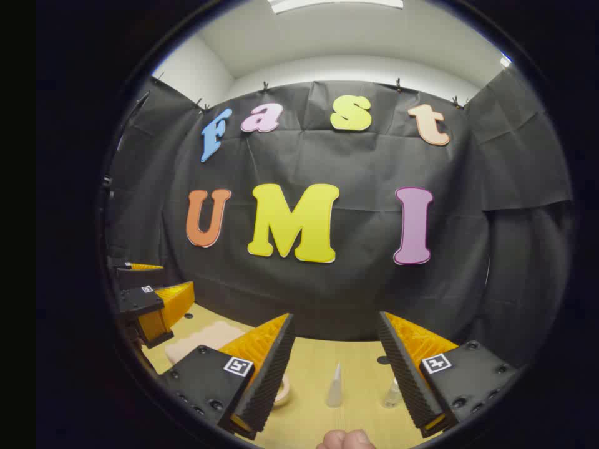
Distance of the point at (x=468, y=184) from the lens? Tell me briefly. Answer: In camera coordinates, the point at (x=468, y=184) has a depth of 700 mm.
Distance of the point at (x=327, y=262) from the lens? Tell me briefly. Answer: In camera coordinates, the point at (x=327, y=262) has a depth of 762 mm.
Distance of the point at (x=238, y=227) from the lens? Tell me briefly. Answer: In camera coordinates, the point at (x=238, y=227) has a depth of 914 mm.
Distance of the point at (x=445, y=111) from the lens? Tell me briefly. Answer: In camera coordinates, the point at (x=445, y=111) has a depth of 738 mm.
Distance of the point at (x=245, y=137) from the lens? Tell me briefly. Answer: In camera coordinates, the point at (x=245, y=137) has a depth of 985 mm.
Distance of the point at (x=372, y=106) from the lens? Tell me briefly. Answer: In camera coordinates, the point at (x=372, y=106) has a depth of 799 mm.
